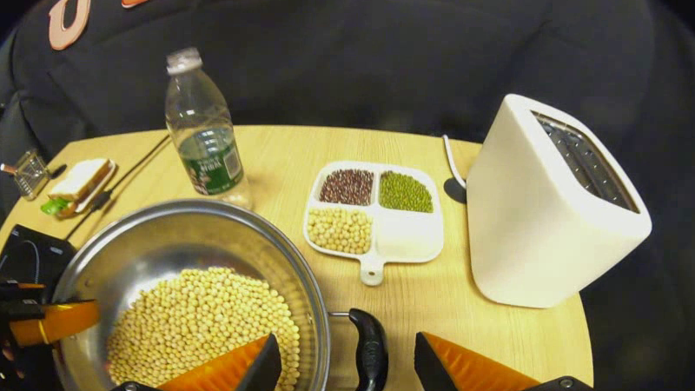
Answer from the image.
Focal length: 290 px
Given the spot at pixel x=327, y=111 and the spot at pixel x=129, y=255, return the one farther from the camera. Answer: the spot at pixel x=327, y=111
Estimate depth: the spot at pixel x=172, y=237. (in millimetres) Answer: 239 mm
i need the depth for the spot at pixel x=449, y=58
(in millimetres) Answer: 497 mm
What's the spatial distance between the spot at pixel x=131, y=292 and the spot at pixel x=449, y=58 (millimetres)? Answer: 666 mm
